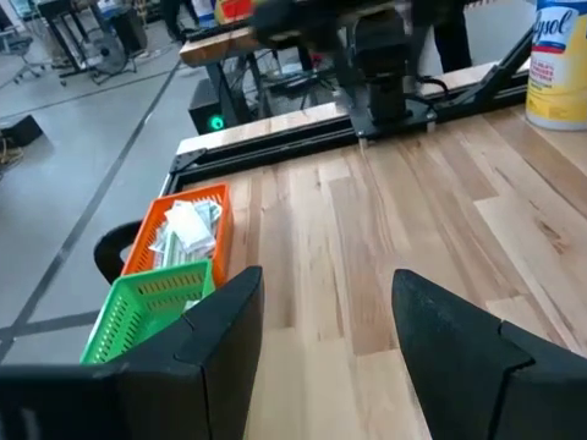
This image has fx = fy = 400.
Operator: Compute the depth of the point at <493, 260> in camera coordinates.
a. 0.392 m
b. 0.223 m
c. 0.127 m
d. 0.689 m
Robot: a.
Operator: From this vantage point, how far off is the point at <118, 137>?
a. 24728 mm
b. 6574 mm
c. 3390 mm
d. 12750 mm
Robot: c.
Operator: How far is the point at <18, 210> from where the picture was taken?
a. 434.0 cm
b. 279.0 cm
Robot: b.
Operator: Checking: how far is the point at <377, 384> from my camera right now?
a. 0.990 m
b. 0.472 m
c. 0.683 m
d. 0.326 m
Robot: d.
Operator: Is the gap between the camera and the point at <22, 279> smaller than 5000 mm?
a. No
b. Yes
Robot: b.
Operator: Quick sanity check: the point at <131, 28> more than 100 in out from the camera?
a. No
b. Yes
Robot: b.
